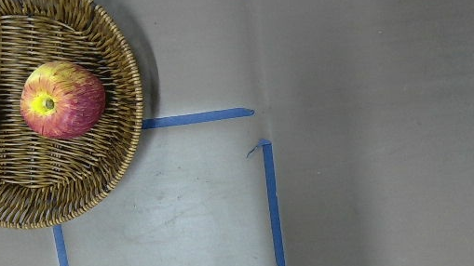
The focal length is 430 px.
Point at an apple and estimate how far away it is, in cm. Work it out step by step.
Location: (61, 106)
Endpoints: (62, 61), (62, 138)
Size in the image = 138 - 61 = 77 px
Actual size ≈ 7.1 cm
Depth = focal length * actual size / size in the image = 430 * 7.1 / 77 = 39.6 cm
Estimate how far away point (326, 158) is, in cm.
44.8
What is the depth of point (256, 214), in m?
0.456
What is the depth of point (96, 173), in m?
0.445
